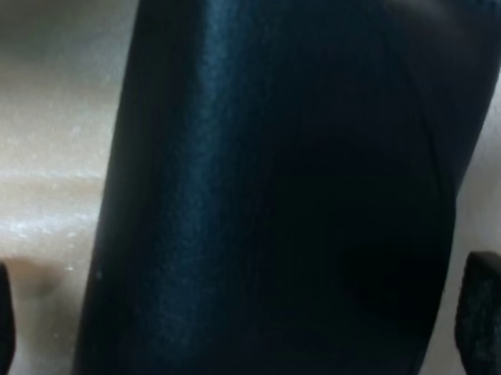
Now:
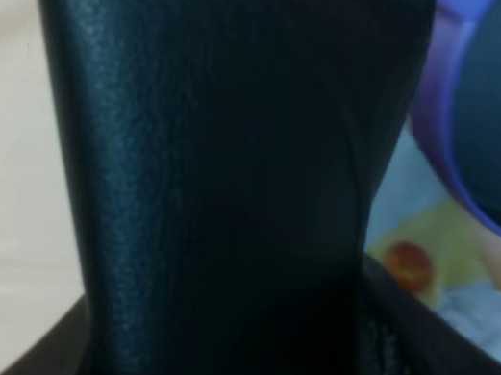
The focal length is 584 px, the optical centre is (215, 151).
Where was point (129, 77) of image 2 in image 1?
moved
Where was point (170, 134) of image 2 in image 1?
moved
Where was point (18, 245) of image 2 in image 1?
out of view
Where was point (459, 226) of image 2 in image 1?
out of view
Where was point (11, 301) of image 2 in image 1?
out of view
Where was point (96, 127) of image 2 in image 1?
moved
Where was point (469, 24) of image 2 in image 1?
out of view
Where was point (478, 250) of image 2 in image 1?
out of view
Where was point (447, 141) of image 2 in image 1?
out of view
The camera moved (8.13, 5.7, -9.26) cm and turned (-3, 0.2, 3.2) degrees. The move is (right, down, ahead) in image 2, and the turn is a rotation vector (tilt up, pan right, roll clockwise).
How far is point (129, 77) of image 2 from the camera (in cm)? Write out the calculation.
Match in image 1: it moved, so can't triangulate
Depth by eye ~ 7.1 cm
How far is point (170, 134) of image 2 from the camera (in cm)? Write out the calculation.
Match in image 1: it moved, so can't triangulate
Depth by eye ~ 7.5 cm
